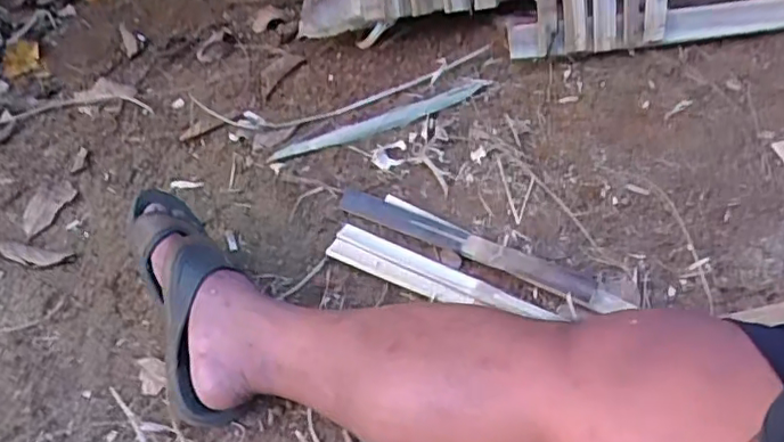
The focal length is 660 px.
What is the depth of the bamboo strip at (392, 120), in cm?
91.3
